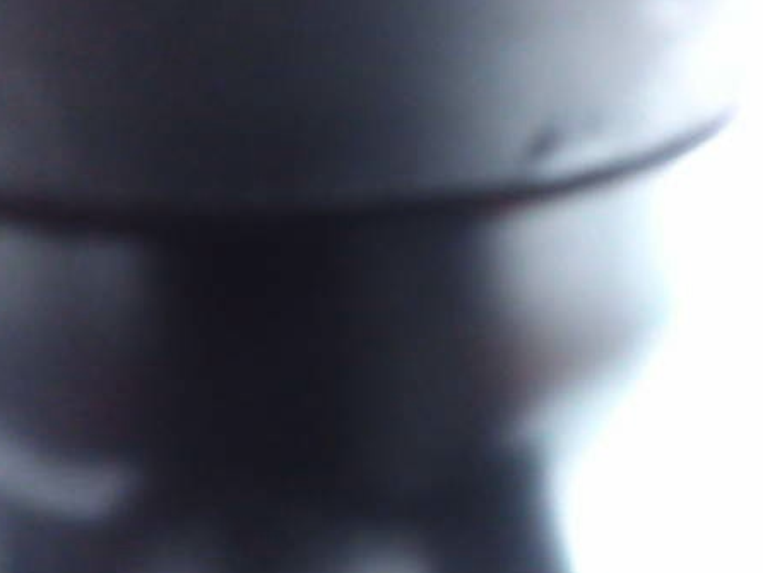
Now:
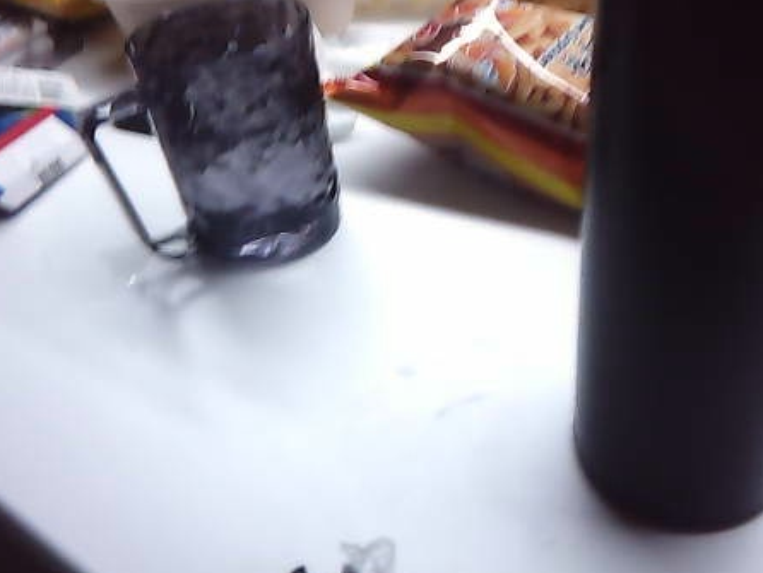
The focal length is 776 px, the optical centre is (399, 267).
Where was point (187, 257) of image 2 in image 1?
out of view
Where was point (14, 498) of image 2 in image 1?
out of view
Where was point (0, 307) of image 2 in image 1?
out of view
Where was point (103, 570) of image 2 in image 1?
out of view
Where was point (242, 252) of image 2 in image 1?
out of view
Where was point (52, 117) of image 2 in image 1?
out of view
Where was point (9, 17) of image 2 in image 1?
out of view
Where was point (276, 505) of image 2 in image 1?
out of view
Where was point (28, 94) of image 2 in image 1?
out of view
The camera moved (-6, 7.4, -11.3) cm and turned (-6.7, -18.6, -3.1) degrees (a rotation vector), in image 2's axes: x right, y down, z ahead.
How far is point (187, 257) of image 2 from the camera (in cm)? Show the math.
Same point in image 1: out of view, so can't triangulate
Depth by eye: about 36.1 cm
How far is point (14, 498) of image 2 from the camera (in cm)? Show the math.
Same point in image 1: out of view, so can't triangulate
Depth by eye: about 26.2 cm
